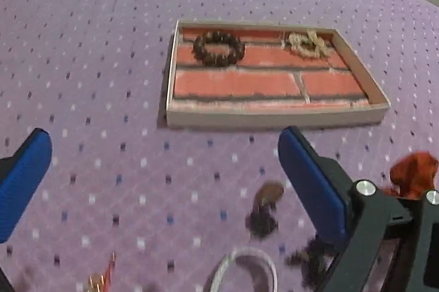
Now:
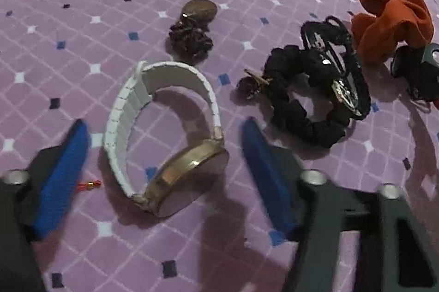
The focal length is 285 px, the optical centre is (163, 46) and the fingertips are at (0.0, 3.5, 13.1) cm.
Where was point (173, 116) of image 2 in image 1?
[247, 274]
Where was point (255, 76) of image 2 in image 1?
[302, 256]
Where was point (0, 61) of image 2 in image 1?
[121, 227]
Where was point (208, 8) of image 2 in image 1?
[278, 193]
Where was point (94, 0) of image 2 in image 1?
[191, 175]
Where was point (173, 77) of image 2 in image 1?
[252, 257]
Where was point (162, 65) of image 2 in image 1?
[247, 253]
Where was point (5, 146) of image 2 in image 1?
[136, 291]
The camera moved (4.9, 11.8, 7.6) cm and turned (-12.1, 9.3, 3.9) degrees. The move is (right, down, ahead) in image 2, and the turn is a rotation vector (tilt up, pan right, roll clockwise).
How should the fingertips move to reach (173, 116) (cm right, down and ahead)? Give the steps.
In image 1: (247, 274)
Lens distortion: too large to triangulate
Depth ≈ 15.9 cm
Right of the camera = (x − centre x) × depth / focal length = (173 − 163) × 15.9 / 285 = 0.6 cm
Down from the camera = (y − centre y) × depth / focal length = (116 − 46) × 15.9 / 285 = 3.9 cm
Offset = (right, down, depth) − fingertips = (0.6, 3.9, 15.9) − (0.0, 3.5, 13.1) = (0.6, 0.4, 2.8) cm
Would closing now pinch that exact spot? no
